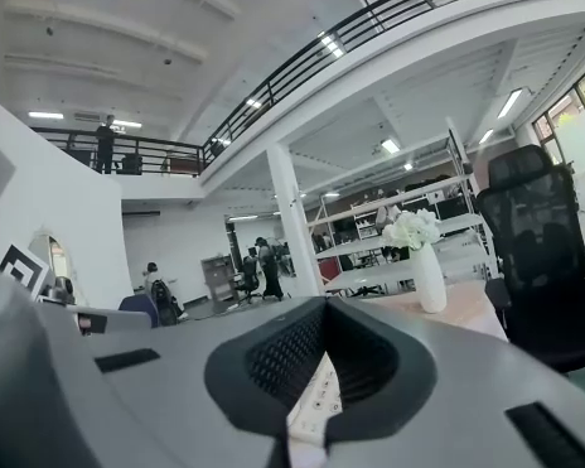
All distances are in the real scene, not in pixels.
Q: Point (472, 116) to point (422, 101), how far?
A: Point (472, 116) and point (422, 101) are 1.76 m apart.
Q: Based on this photo, what's the distance between point (309, 77) and point (182, 293)?
A: Point (309, 77) and point (182, 293) sit about 5.25 m from each other.
Q: From this vantage point, how far off is point (300, 72)?
A: Point (300, 72) sits 2.22 m from the camera.
Q: I'm trying to tell which is farther from the camera, point (363, 138) or point (422, 101).
A: Measured from the camera, the farther of point (363, 138) and point (422, 101) is point (363, 138).
Q: Is point (472, 116) more remote from the camera than point (182, 293)?
A: No.
Q: How far are point (153, 236) and point (363, 138) from each other?
A: Between point (153, 236) and point (363, 138), the distance is 5.23 m.
Q: how about point (309, 77), is it farther than 1.2 m from the camera
A: Yes.
Q: does point (153, 236) sit further than 2 m away from the lens
A: Yes.
